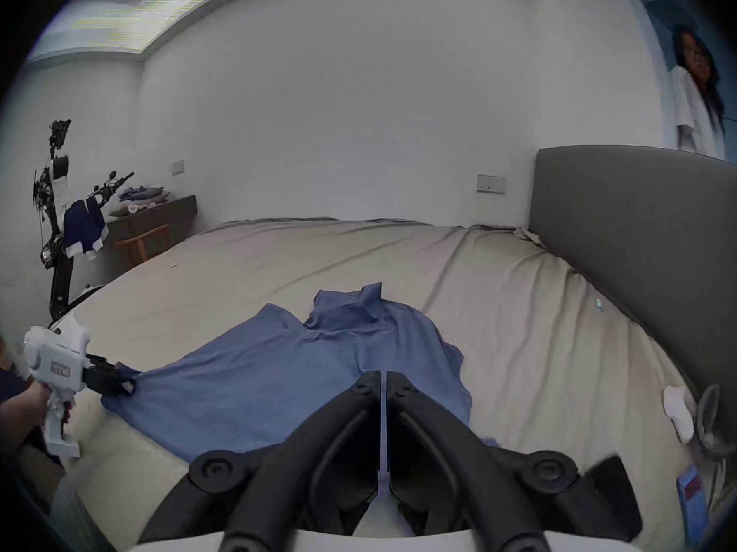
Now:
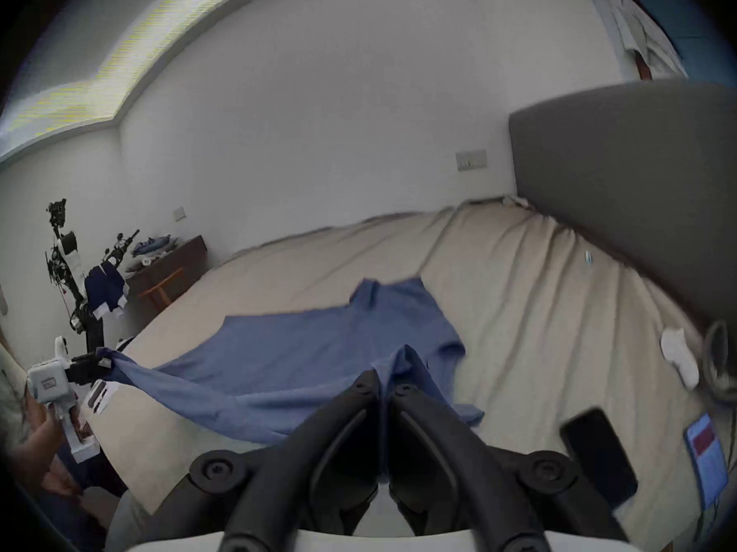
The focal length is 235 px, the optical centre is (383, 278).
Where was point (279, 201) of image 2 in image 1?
[285, 179]
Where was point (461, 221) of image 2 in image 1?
[473, 243]
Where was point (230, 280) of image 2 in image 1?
[215, 249]
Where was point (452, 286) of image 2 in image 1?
[471, 307]
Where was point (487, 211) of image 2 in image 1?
[498, 239]
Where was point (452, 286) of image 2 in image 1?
[470, 307]
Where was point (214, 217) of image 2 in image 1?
[213, 180]
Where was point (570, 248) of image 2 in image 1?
[582, 292]
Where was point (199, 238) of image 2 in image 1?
[192, 198]
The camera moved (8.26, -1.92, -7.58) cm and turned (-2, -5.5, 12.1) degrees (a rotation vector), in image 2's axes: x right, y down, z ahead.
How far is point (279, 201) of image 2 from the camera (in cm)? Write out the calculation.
Match in image 1: (285, 179)
Lens distortion: too large to triangulate
Depth: about 134.7 cm
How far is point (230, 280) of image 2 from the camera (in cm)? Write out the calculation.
Match in image 1: (215, 249)
Lens distortion: too large to triangulate
Depth: about 101.4 cm
